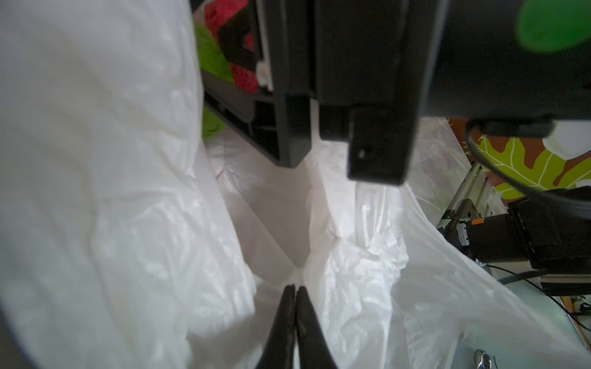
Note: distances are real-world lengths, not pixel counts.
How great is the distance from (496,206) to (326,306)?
1.977ft

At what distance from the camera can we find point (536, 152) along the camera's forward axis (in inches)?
17.93

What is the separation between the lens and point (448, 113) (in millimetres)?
64

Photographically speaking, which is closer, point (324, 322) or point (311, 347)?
point (311, 347)

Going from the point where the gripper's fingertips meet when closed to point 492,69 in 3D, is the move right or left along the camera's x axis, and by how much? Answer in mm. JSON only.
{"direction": "right", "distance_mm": 49}

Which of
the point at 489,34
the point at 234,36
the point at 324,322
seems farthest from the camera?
the point at 324,322

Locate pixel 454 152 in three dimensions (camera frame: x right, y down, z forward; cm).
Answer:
(35.9, -6.2, 46.3)

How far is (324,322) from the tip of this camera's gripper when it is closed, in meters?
0.025

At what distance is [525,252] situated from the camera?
27.2 centimetres

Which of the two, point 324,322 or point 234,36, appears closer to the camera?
point 234,36

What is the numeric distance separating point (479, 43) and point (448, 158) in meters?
0.478

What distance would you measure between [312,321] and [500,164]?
0.670 metres

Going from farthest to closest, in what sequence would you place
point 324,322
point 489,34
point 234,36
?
point 324,322, point 234,36, point 489,34

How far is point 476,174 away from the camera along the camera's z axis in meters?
0.494

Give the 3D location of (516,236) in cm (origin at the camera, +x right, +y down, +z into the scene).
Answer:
(30.0, 6.7, 27.8)

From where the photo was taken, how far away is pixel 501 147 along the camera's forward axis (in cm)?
49.6

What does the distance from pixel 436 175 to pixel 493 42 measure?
1.297 ft

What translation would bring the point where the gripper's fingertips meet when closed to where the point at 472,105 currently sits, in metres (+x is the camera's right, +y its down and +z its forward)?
(0.051, -0.071, -0.036)

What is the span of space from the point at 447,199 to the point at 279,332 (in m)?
0.416

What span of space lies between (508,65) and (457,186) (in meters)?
0.461

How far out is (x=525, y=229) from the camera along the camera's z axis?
274 mm

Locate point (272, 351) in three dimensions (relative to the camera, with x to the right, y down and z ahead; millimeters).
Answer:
(-6, 46, 61)

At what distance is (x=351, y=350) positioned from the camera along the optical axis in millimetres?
112

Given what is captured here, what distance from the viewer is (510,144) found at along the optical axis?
484mm

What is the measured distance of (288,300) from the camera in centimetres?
8.0
